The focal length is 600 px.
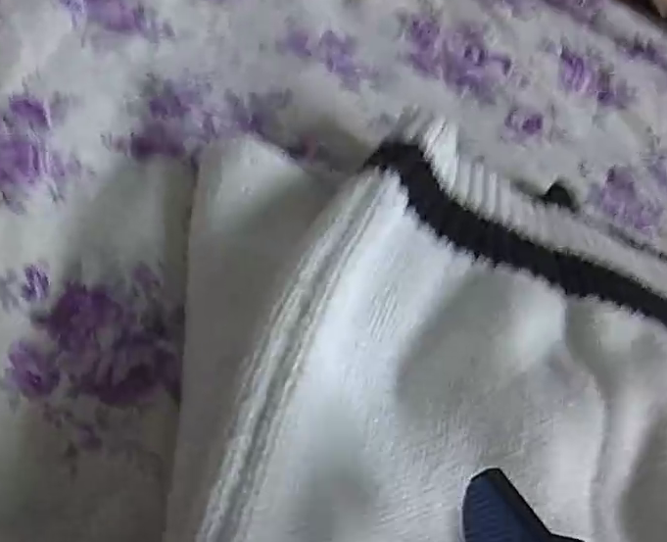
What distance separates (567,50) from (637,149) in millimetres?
75

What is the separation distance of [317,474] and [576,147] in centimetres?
25.0

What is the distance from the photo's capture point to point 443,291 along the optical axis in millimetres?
174

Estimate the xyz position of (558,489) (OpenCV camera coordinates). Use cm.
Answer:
(6.1, 5.5, 14.2)

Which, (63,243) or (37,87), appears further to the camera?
(37,87)

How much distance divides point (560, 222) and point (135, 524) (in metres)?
0.19

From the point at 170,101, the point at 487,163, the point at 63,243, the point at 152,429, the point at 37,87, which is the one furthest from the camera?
the point at 487,163

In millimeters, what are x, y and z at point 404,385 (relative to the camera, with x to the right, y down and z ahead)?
(18, 28, 147)

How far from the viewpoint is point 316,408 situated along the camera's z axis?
0.13 m

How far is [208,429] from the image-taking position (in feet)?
0.40

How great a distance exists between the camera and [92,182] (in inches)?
7.01

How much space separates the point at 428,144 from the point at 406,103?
0.278 ft

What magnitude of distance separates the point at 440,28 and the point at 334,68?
0.09 m

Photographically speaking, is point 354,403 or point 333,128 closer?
point 354,403

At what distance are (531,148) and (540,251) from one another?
0.10m

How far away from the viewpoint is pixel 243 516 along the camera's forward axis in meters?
0.10

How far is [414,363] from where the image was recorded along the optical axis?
0.15 m

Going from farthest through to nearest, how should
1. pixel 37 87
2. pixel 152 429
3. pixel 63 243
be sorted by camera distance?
pixel 37 87
pixel 63 243
pixel 152 429

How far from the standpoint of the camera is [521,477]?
140 millimetres

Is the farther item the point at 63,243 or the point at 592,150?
the point at 592,150

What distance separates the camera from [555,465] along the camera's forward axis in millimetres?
146

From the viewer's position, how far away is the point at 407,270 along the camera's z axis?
0.565 ft

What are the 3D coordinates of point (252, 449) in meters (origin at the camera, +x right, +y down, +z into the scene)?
(-0.015, 0.034, 0.110)
